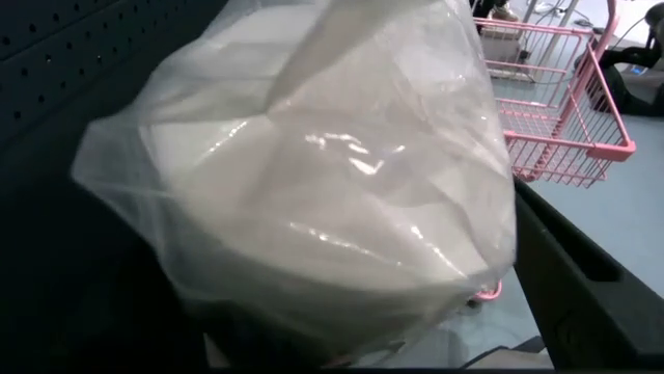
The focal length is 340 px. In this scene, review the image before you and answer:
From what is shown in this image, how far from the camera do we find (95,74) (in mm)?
342

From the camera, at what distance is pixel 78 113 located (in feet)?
1.025

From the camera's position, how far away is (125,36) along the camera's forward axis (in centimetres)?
37.1

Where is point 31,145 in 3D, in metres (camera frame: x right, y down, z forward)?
(-0.246, -0.037, 0.280)

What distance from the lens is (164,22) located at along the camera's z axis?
42.4 cm

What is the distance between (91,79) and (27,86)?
0.194ft

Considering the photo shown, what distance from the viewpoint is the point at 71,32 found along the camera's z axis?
12.47 inches

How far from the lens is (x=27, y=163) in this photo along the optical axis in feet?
0.884

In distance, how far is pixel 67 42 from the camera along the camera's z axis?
315mm

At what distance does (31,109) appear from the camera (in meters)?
0.292

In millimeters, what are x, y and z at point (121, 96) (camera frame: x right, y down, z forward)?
(-206, -93, 334)

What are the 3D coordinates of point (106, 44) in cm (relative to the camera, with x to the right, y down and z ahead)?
(-23.3, -15.1, 35.1)

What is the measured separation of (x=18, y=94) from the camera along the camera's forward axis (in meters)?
0.281
